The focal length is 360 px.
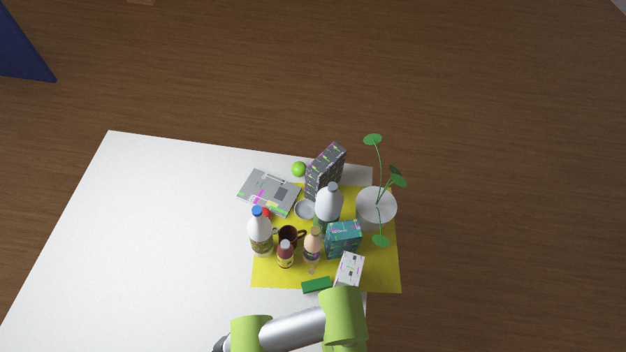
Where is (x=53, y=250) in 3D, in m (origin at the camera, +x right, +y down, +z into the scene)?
(-0.886, 0.254, 1.241)

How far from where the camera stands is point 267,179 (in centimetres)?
141.6

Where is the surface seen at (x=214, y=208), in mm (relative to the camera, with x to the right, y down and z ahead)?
(-367, 121, 1359)

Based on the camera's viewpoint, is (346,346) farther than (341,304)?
Yes

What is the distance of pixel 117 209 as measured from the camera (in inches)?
52.55

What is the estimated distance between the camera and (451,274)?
2.126m

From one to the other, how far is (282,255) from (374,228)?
0.346 m

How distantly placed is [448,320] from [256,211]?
58.35 inches

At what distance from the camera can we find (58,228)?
128.4 centimetres

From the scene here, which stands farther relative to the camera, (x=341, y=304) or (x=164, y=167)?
(x=164, y=167)

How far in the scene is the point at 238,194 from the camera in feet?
4.509

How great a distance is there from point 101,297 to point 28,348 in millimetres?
224

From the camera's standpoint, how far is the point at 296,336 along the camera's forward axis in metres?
0.702

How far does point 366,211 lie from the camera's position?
4.071ft

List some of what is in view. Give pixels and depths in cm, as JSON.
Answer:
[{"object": "box", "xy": [349, 269], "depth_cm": 109.0}, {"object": "bottle", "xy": [328, 207], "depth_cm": 111.5}, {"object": "block", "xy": [316, 284], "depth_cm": 120.5}]

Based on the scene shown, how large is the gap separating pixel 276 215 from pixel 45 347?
31.67 inches

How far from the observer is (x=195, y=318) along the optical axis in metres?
1.154

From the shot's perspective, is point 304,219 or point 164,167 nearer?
point 304,219
